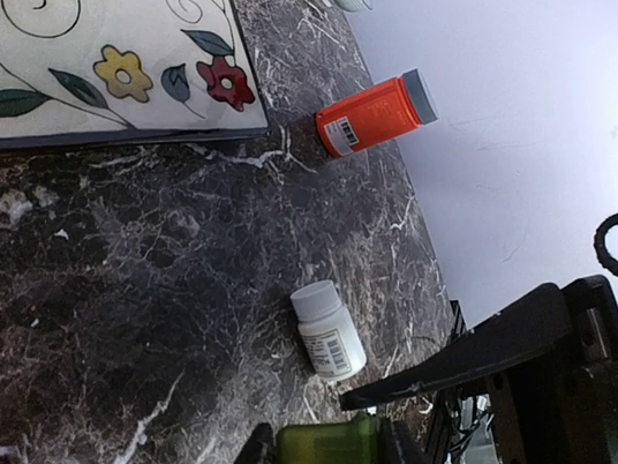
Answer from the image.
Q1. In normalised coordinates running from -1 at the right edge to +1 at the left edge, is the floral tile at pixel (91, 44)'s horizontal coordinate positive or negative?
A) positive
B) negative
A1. A

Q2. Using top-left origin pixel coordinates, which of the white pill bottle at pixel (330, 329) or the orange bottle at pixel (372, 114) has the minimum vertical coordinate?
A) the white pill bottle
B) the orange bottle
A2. B

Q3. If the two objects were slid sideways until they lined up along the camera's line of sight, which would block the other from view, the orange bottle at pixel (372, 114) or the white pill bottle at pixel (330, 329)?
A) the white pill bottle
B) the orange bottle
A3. A

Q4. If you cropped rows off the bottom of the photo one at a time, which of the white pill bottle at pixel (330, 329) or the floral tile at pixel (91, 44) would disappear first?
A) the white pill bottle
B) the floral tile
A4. A

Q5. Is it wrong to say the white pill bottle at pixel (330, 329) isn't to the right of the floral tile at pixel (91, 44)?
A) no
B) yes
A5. B

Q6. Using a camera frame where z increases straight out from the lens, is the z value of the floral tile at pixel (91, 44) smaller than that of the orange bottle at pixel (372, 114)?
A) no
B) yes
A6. B

